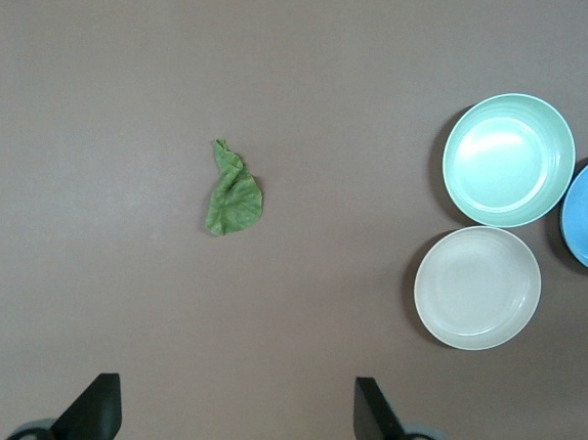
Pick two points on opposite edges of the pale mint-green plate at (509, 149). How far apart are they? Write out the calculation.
True span ≈ 19.6 cm
Opposite edges: (508, 94), (508, 226)
Apparent span = 226 - 94 = 132 px
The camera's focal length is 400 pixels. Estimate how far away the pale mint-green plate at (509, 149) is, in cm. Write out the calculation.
Depth = focal length · true span / apparent span = 400 · 19.6 / 132 = 59.4 cm
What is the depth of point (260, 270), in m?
0.64
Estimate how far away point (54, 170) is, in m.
0.62
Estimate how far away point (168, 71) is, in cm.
60.2
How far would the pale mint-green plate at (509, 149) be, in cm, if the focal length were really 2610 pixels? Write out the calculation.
Depth = focal length · true span / apparent span = 2610 · 19.6 / 132 = 387.5 cm
